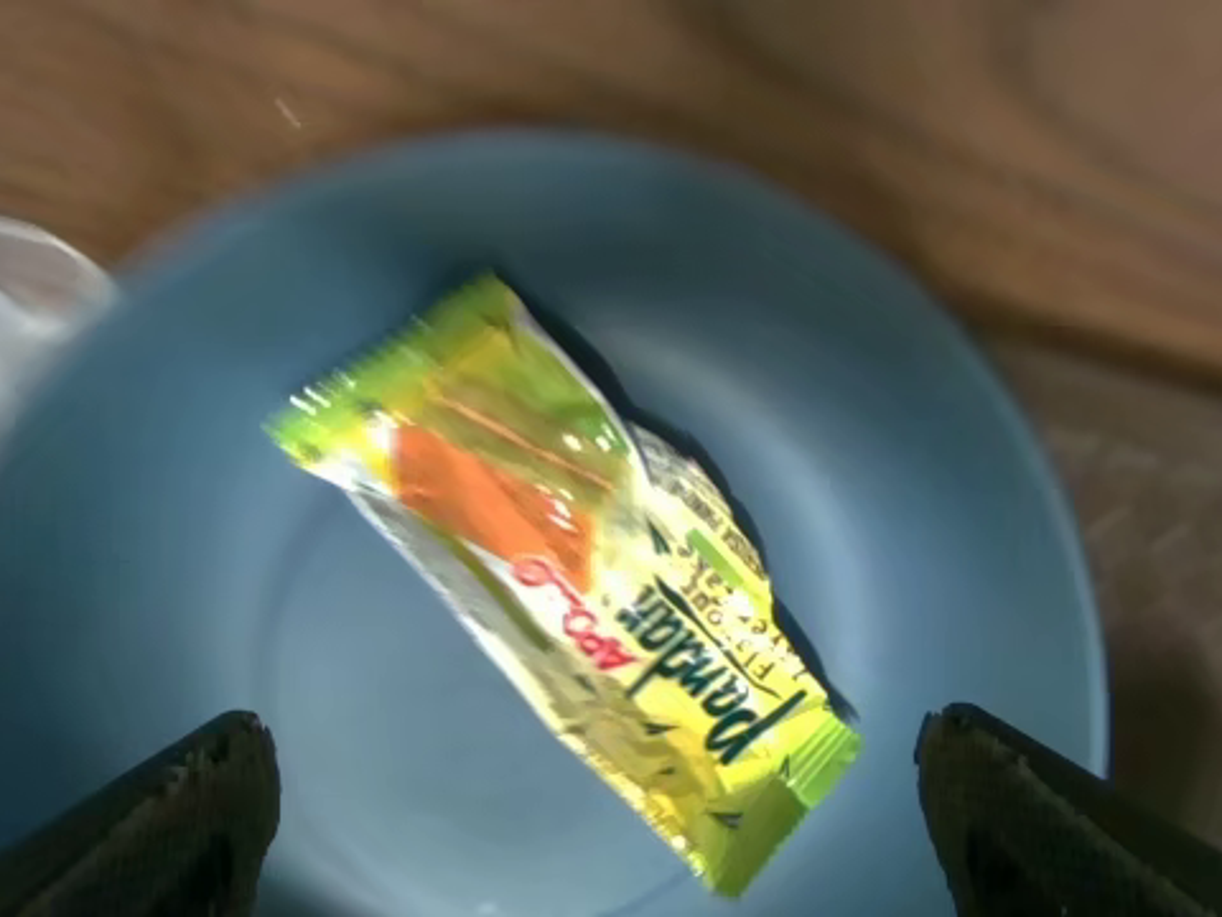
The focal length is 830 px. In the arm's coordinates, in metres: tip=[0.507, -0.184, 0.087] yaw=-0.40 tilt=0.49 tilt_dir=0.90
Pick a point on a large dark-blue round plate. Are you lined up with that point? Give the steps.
Large dark-blue round plate: pixel (174, 587)
Going straight down, the gripper lands at: (536, 629)
Error right in the picture ≈ -0.075 m
Error up in the picture ≈ 0.007 m
Picture right, in the arm's axes = (cos(yaw), sin(yaw)) = (cos(-0.40), sin(-0.40)) = (0.921, -0.389)
Picture up, in the arm's axes = (-sin(yaw), cos(yaw)) = (0.389, 0.921)
Move = error right · picture right + error up · picture up = -0.075 · (0.921, -0.389) + 0.007 · (0.389, 0.921) = (-0.066, 0.036) m
Target = tip + move = (0.507, -0.184) + (-0.066, 0.036) = (0.441, -0.148) m
Distance to move = √((-0.066)² + 0.036²) = 0.075 m
Lined up (within 0.02 m)? 0.075 ≥ 0.02, so no
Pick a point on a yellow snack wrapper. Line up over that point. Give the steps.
Yellow snack wrapper: pixel (553, 518)
Going straight down, the gripper lands at: (536, 629)
Error right in the picture ≈ 0.003 m
Error up in the picture ≈ 0.023 m
Picture right, in the arm's axes = (cos(yaw), sin(yaw)) = (cos(-0.40), sin(-0.40)) = (0.921, -0.389)
Picture up, in the arm's axes = (-sin(yaw), cos(yaw)) = (0.389, 0.921)
Move = error right · picture right + error up · picture up = 0.003 · (0.921, -0.389) + 0.023 · (0.389, 0.921) = (0.012, 0.020) m
Target = tip + move = (0.507, -0.184) + (0.012, 0.020) = (0.519, -0.164) m
Distance to move = √(0.012² + 0.020²) = 0.023 m
Lined up before moving (within 0.02 m)? 0.023 ≥ 0.02, so no
